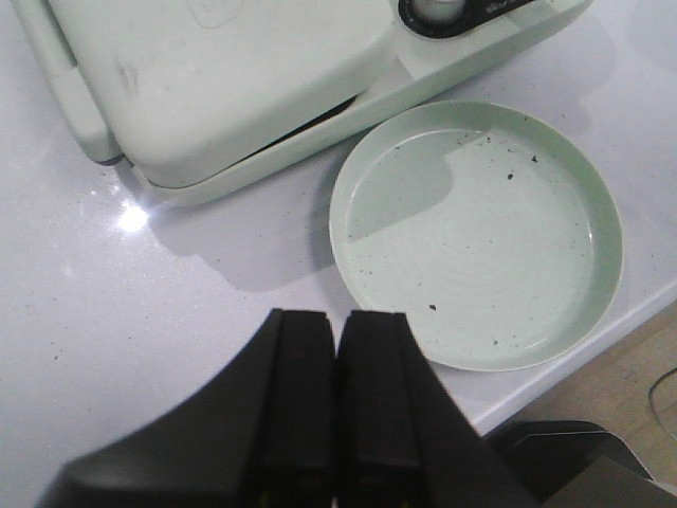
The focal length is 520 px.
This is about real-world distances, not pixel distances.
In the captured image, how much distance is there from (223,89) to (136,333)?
15.9cm

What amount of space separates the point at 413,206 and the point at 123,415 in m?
0.219

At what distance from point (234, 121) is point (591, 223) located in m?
0.240

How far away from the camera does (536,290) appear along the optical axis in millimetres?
330

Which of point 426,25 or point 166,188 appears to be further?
point 426,25

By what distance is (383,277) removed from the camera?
33.1cm

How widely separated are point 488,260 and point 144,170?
215mm

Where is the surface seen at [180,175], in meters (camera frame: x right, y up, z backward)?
(-0.085, 0.030, -0.279)

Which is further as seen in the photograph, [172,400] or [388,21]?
[172,400]

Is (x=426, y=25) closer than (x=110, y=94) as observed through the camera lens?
No

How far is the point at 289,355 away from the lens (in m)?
0.094

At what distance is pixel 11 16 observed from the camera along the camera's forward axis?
1.358 ft

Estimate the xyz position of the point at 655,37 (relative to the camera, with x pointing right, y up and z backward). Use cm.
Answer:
(25.3, 15.4, -41.8)

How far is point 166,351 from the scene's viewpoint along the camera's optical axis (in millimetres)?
317

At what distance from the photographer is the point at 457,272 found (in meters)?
0.334

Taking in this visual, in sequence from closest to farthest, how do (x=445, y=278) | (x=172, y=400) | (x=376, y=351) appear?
(x=376, y=351), (x=172, y=400), (x=445, y=278)

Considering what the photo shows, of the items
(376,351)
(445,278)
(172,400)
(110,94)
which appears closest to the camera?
(376,351)

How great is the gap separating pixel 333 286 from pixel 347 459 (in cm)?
26.1

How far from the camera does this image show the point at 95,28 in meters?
0.286

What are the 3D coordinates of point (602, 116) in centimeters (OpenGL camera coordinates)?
(19.5, 8.4, -38.7)

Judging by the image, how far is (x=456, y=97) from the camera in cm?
38.8

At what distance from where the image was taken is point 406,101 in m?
0.342

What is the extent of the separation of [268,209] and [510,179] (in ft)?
0.551
